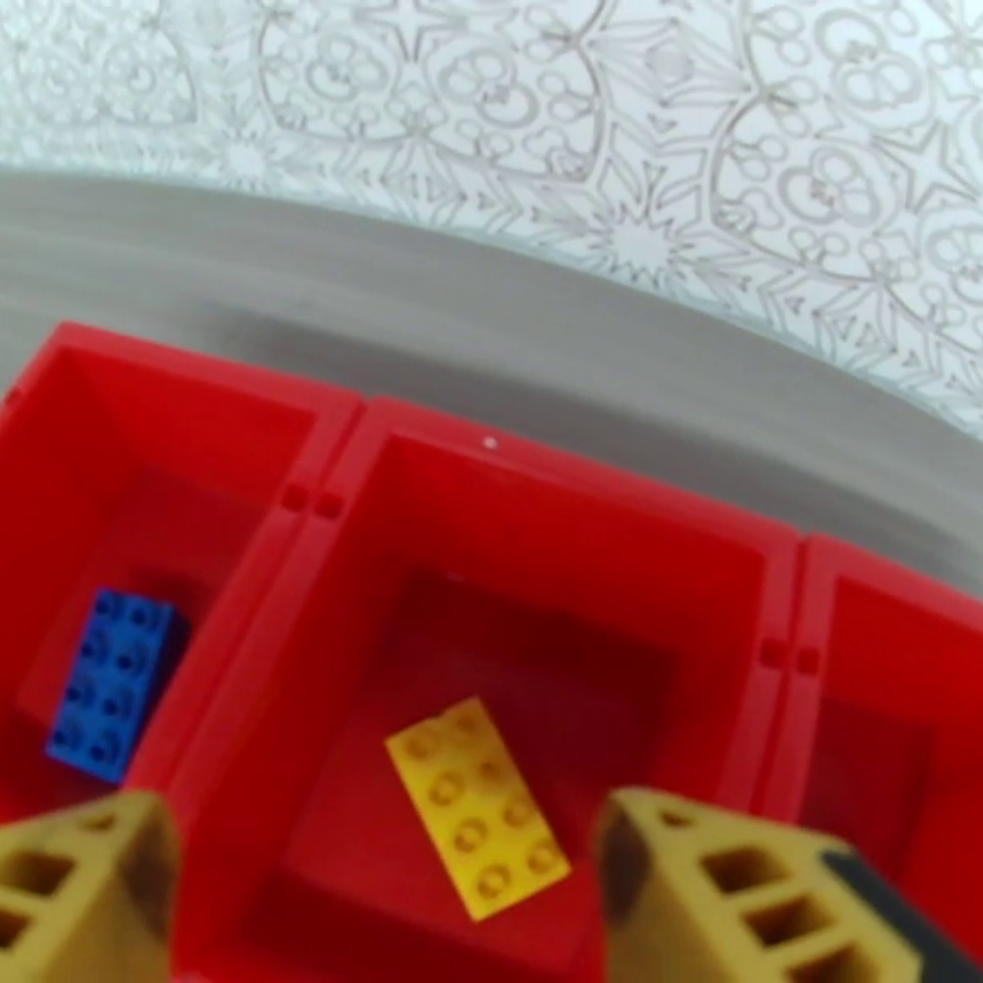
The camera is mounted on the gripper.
Of the yellow lego at 487,826 and the red tray at 136,466, the object farther from the gripper's fingertips is the red tray.
Decreasing the gripper's distance from the blue lego at 136,636 requires a lateral move to the left.
The blue lego at 136,636 is the target; the vertical direction the yellow lego at 487,826 needs to travel in the image is up.
